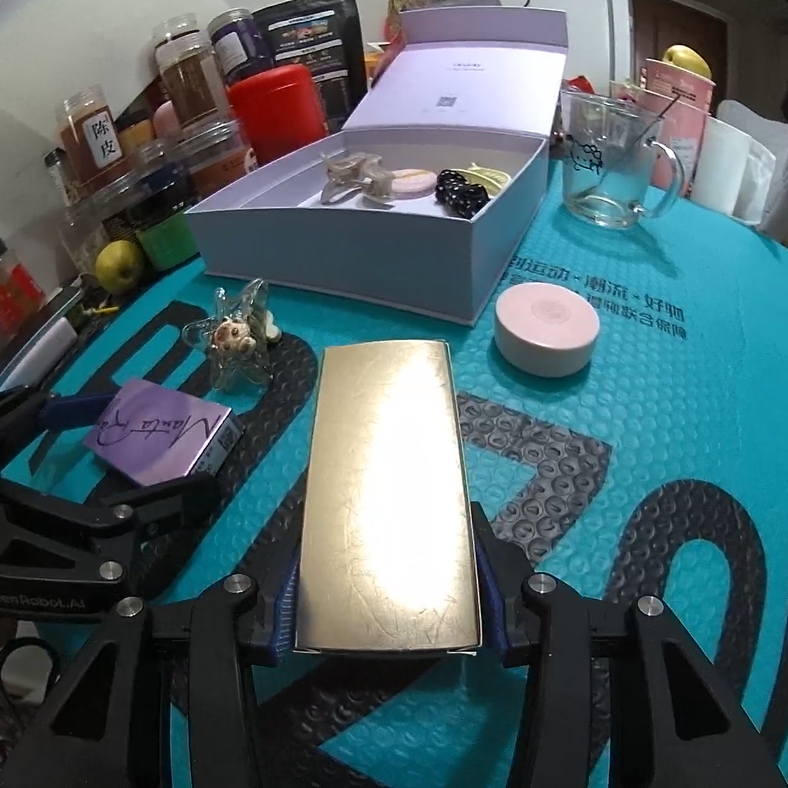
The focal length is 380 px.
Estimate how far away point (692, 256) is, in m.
0.214
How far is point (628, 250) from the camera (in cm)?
22.4
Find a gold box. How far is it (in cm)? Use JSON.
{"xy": [389, 557], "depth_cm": 9.1}
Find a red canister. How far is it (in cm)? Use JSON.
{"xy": [276, 104], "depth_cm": 28.1}
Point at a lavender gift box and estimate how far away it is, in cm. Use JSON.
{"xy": [154, 432], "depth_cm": 14.9}
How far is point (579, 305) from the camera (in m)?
0.156
